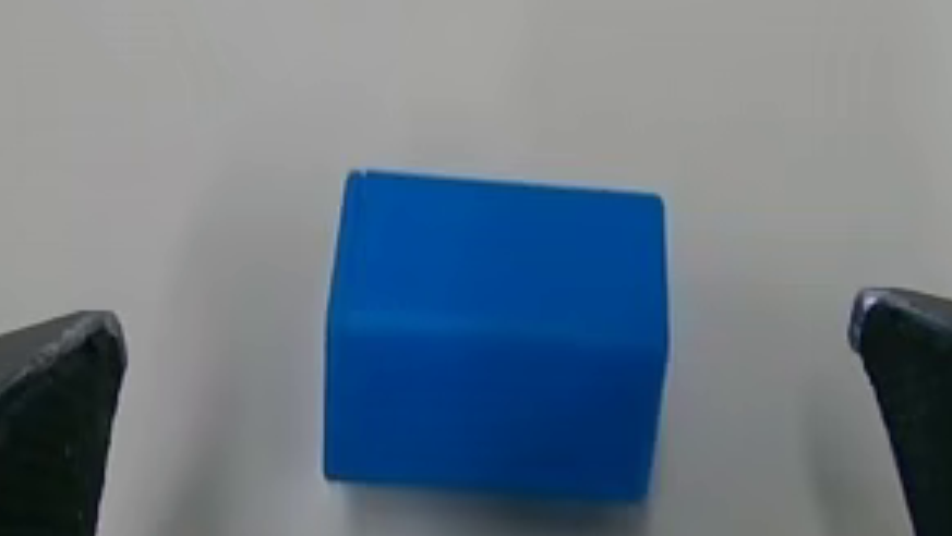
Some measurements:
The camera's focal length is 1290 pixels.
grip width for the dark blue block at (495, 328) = 2.8 centimeters
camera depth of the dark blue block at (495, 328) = 10.7 centimeters
